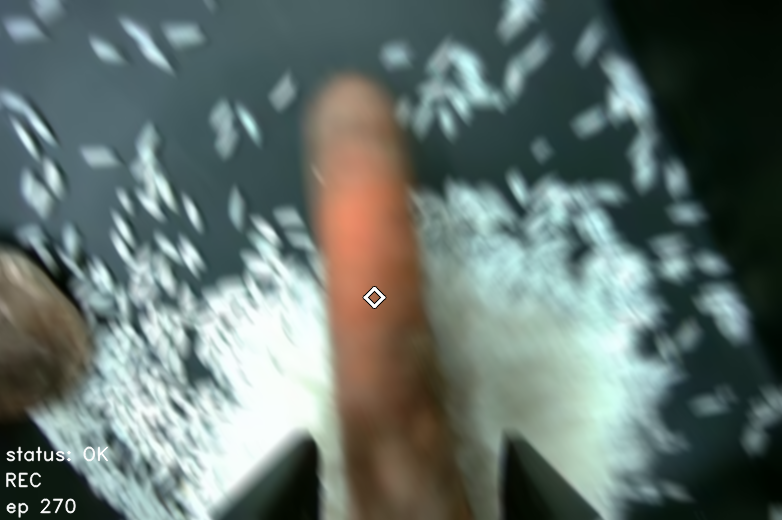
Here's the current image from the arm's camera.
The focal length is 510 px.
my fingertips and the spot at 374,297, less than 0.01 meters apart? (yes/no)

no

